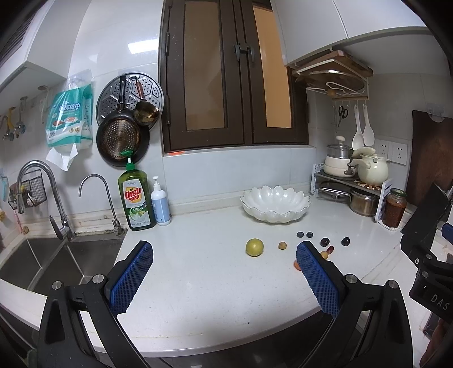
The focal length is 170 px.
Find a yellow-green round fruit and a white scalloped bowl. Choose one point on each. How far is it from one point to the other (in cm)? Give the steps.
Yellow-green round fruit: at (254, 247), depth ≈ 43.7 cm
White scalloped bowl: at (277, 205), depth ≈ 74.0 cm
Gap in the image plane ≈ 17.9 cm
Depth gap = 74.0 - 43.7 = 30.3 cm
Distance = sqrt(gap in the image plane^2 + depth gap^2) = sqrt(17.9^2 + 30.3^2) = 35.2 cm
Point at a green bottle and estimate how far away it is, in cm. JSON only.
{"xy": [132, 182], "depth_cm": 54.3}
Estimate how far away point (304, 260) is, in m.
0.099
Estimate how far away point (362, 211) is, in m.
0.573
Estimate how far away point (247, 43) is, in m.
0.629
